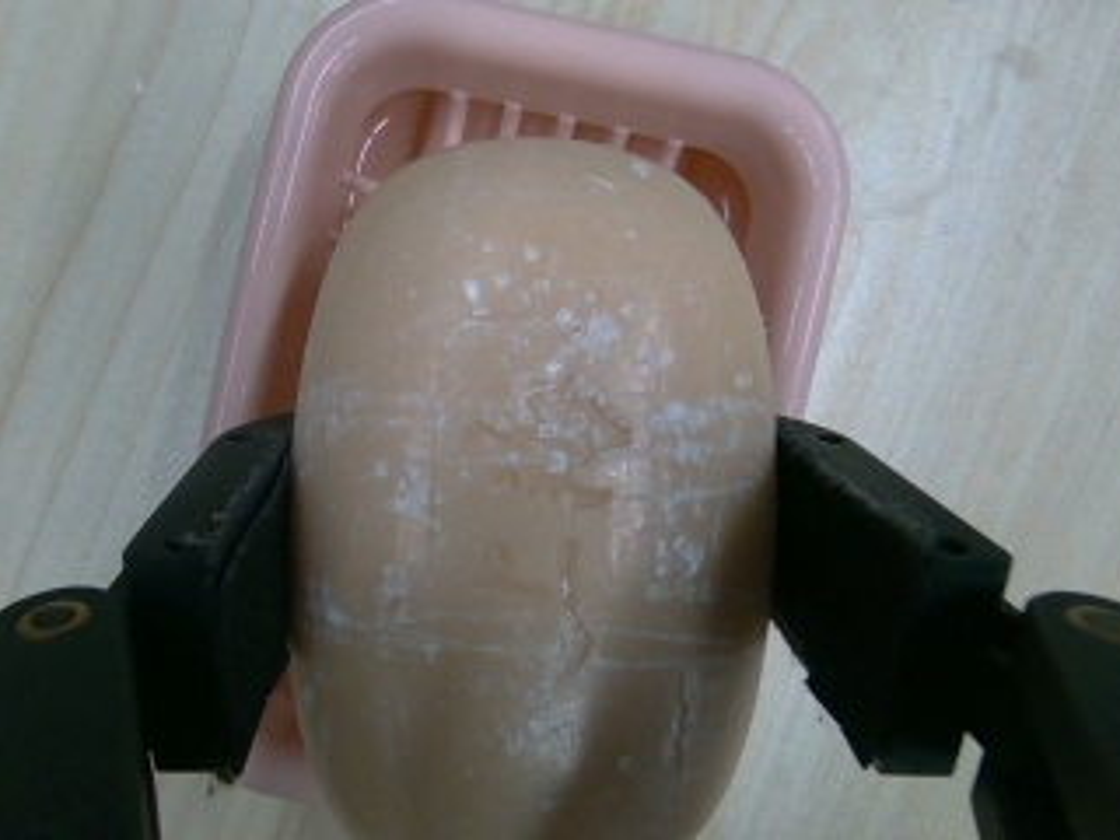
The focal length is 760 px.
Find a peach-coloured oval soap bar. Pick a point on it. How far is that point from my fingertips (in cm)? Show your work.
Where the fingertips would meet: pixel (523, 470), depth ≈ 11.4 cm
Peach-coloured oval soap bar: pixel (533, 432), depth ≈ 7.5 cm
Ahead = object depth - fingertip depth = 7.5 - 11.4 = -3.9 cm
Right of the fingertips ≈ -0.2 cm
Down from the fingertips ≈ -0.6 cm
Total distance = sqrt(ahead^2 + right^2 + down^2) = sqrt((-3.9)^2 + (-0.2)^2 + (-0.6)^2) = 4.0 cm
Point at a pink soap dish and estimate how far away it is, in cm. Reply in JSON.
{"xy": [418, 78], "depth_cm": 12.1}
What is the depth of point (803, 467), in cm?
8.5
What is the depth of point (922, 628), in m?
0.068
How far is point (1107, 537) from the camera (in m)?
0.143
